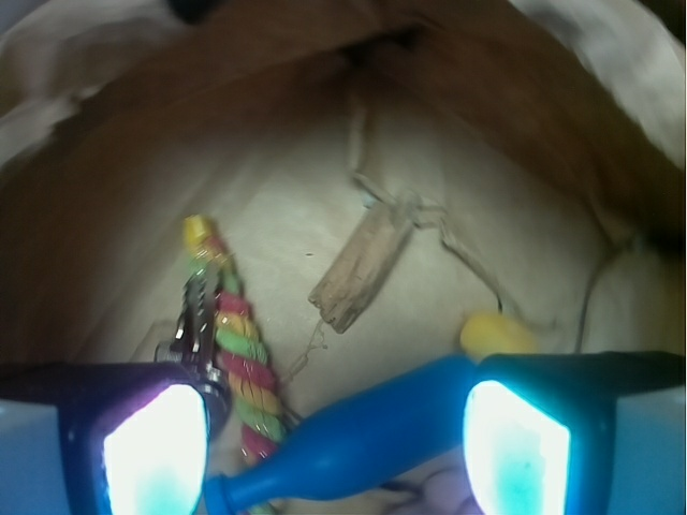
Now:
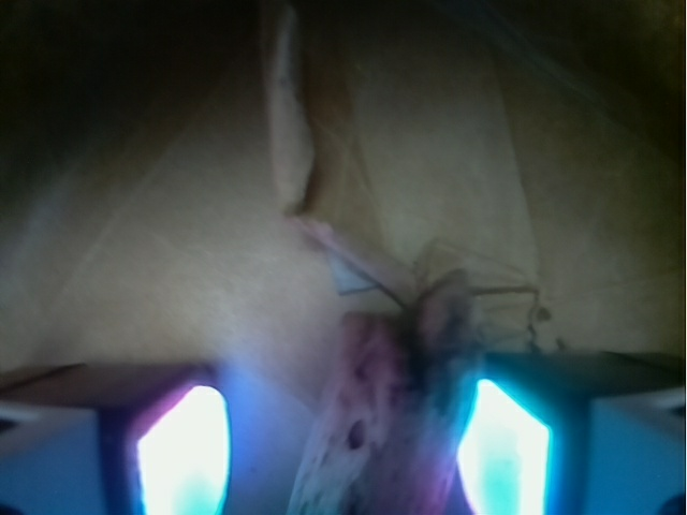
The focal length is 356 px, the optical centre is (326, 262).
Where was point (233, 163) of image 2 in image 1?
[330, 149]
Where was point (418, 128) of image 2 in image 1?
[404, 141]
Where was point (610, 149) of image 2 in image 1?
[483, 154]
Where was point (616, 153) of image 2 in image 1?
[486, 156]
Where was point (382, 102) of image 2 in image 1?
[391, 129]
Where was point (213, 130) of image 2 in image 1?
[323, 134]
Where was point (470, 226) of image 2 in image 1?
[420, 181]
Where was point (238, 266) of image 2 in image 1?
[330, 189]
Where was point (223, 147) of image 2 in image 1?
[327, 142]
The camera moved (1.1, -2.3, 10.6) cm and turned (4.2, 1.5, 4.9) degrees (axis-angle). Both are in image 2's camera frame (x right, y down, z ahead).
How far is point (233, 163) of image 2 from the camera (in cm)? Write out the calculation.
Match in image 1: (330, 149)
Lens distortion: small
Without the rotation = (330, 149) rotated by (-4.2, -1.5, -4.9) degrees = (312, 178)
Shift in x = 312 - 233 = 79 px
Pixels from centre = 312 - 326 = -14 px
Depth = (focal length * move right - pixels from centre * move ahead) / shift = (356 * 1.1 - (-14) * 10.6) / 79 = (391.6 - (-148.4)) / 79 = 540 / 79 = 6.8 cm
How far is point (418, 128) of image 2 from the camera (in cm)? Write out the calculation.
Match in image 1: (404, 141)
Lens distortion: small
Without the rotation = (404, 141) rotated by (-4.2, -1.5, -4.9) degrees = (383, 164)
Shift in y = 164 - 128 = 36 px
Pixels from centre = 164 - 262 = -98 px
Depth = (focal length * move down - pixels from centre * move ahead) / shift = (356 * (-2.3) - (-98) * 10.6) / 36 = (-818.8 - (-1038.8)) / 36 = 220 / 36 = 6.1 cm
